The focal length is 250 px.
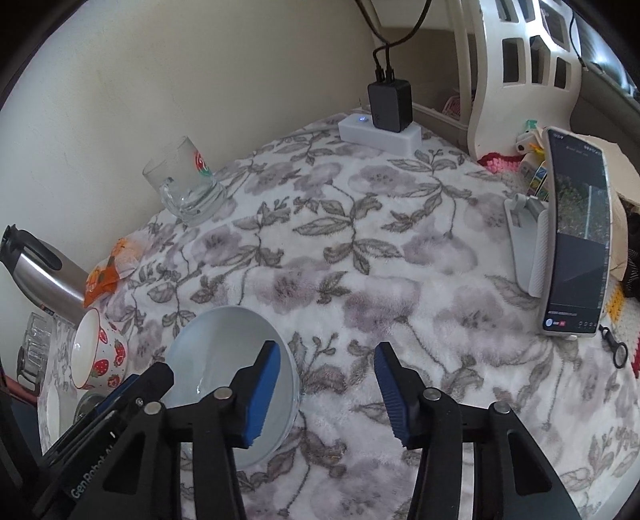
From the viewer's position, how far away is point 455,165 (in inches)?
9.65

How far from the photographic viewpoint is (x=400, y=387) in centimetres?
7.9

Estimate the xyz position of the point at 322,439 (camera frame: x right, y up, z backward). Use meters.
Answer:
(-0.002, -0.113, -0.150)

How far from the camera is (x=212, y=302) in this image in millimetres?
233

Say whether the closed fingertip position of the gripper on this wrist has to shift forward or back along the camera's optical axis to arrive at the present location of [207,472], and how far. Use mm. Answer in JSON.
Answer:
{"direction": "back", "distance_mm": 89}

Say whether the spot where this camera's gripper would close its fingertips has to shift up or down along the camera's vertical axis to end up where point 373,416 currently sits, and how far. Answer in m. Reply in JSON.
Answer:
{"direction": "down", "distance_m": 0.056}

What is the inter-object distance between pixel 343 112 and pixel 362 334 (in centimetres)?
45.0

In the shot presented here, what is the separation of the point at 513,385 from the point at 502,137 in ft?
0.999

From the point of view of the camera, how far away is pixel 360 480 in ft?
0.422

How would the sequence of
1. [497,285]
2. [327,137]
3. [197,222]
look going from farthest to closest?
[327,137], [197,222], [497,285]

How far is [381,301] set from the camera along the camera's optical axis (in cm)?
18.8

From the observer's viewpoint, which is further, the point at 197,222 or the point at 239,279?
the point at 197,222

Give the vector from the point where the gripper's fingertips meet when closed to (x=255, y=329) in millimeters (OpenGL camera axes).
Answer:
(-47, 5, -29)

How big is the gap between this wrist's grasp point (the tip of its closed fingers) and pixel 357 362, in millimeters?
52

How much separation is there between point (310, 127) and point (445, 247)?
0.323m

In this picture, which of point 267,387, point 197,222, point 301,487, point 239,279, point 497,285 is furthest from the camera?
point 197,222

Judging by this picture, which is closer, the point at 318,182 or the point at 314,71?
the point at 318,182

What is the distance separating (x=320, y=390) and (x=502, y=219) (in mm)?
232

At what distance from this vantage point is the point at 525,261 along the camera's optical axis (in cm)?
16.6

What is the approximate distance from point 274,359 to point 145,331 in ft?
0.823

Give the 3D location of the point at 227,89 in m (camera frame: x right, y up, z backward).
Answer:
(-0.169, 0.335, -0.303)

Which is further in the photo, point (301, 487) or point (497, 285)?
point (497, 285)

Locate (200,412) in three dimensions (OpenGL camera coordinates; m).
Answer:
(-0.040, -0.042, -0.063)

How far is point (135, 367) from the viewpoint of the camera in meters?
0.226

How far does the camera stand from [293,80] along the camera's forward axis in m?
0.333

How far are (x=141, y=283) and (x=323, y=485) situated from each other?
0.340 m

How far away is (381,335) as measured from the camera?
17.6 centimetres
